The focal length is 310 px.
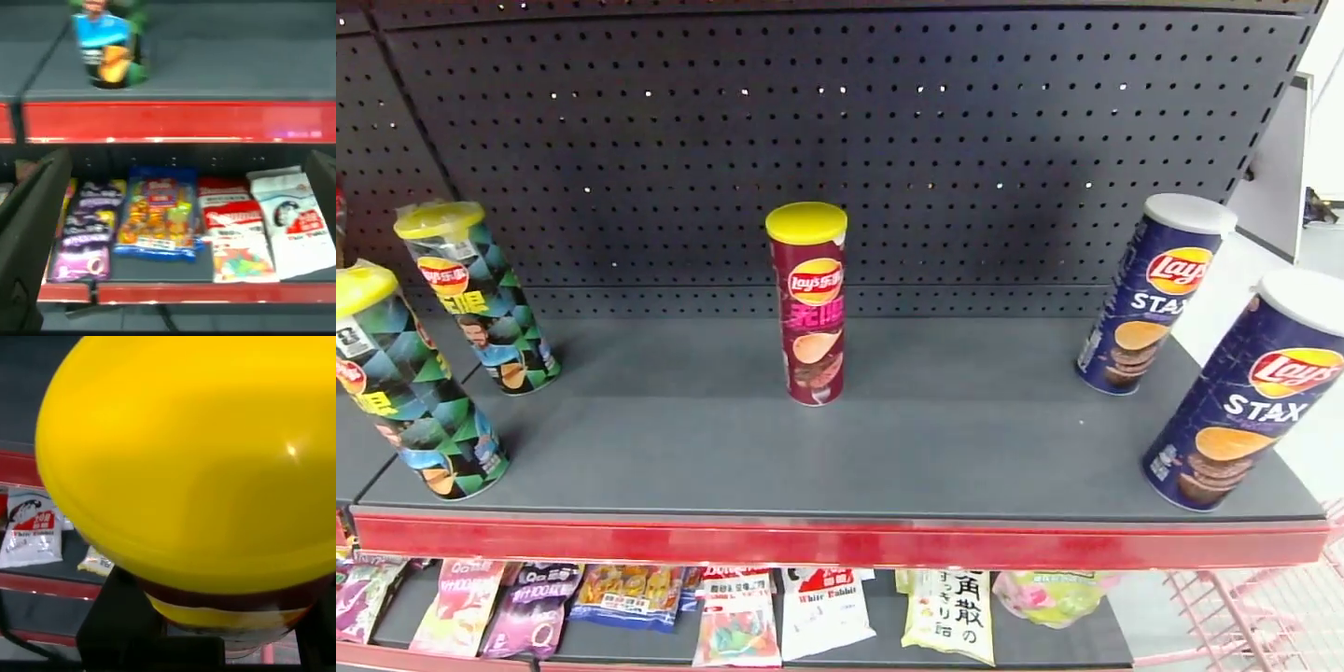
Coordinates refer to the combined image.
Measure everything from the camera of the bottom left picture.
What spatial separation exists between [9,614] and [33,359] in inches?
35.46

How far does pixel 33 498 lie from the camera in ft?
2.420

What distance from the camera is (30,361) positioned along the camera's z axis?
0.415 meters

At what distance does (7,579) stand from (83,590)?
169 millimetres

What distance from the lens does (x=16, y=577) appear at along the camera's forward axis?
69.9cm

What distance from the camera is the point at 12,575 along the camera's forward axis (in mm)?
699

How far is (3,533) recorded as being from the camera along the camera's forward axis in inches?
28.54

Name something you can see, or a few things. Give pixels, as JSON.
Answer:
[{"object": "yellow lid", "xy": [239, 457]}]

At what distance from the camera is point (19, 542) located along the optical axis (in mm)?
703

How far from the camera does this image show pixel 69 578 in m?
0.686

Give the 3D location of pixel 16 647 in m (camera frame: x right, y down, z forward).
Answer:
(-0.488, 0.465, 1.048)

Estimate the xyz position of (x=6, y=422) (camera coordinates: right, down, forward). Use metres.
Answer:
(-0.170, -0.086, 0.342)

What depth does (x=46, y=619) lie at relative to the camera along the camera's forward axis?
103.4 cm
